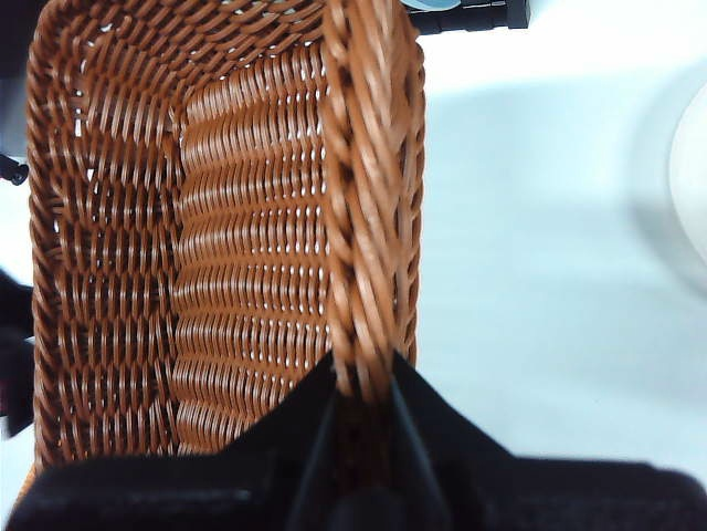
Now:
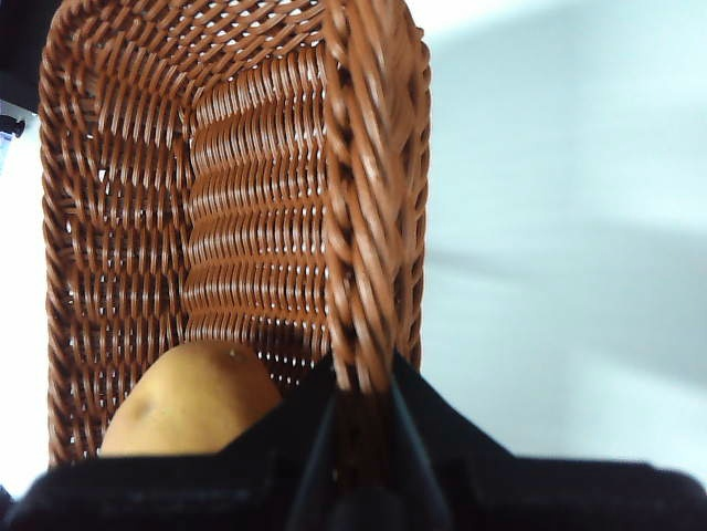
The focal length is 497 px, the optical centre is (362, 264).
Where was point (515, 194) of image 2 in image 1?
hidden
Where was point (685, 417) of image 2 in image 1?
[451, 348]
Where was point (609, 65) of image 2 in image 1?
hidden
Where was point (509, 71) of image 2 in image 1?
hidden
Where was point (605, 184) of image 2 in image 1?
hidden
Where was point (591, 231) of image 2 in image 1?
hidden
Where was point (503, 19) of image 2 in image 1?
hidden
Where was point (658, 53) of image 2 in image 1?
[437, 127]
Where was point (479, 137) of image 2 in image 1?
hidden
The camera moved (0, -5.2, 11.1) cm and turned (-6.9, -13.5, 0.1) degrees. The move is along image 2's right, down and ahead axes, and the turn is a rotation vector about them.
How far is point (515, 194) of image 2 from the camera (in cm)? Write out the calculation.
Match in image 1: hidden, so can't triangulate
Depth ≈ 29.6 cm
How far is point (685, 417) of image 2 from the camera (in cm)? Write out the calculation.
Match in image 1: (451, 348)
Lens distortion: small
Corrected for the turn = (451, 348) rotated by (6.9, 13.5, -0.1) degrees = (578, 291)
Parallax in y = 291 - 417 = -126 px
Pixels from centre = 291 - 264 = 27 px
Depth = (focal length × move down - pixels from centre × move ahead) / parallax = (497 × (-5.2) - 27 × 11.1) / (-126) = (-2584.4 - 299.7) / (-126) = -2884.1 / (-126) = 22.9 cm
